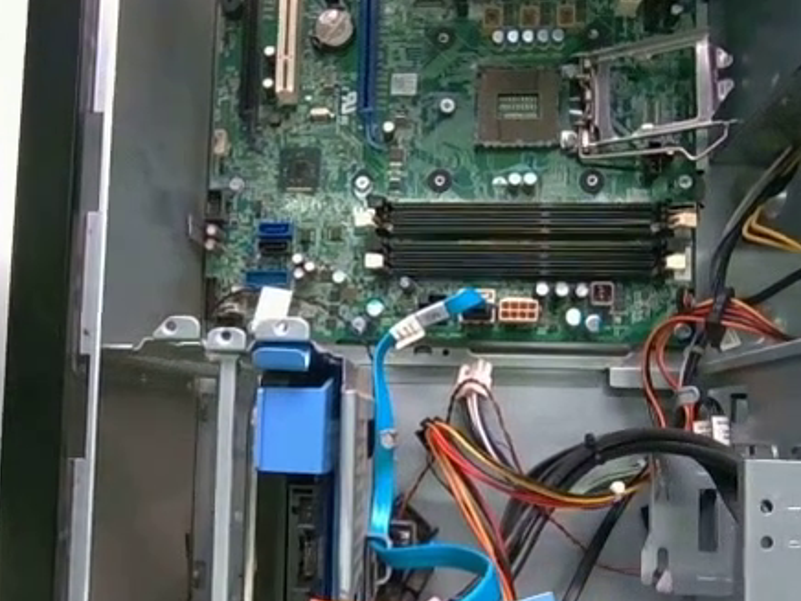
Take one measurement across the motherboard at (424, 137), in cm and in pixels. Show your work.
True size ≈ 24.4 cm
Edge pixels: (214, 137), (704, 137)
Size in pixels = 704 − 214 = 490 px
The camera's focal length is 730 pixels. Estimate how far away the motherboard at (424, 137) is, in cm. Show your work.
Distance = focal length × true size / size in pixels = 730 × 24.4 / 490 = 36.4 cm
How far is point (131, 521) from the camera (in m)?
0.304
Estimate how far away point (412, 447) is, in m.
0.373
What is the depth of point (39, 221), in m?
0.221
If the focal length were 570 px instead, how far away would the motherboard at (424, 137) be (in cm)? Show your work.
Distance = focal length × true size / size in pixels = 570 × 24.4 / 490 = 28.4 cm
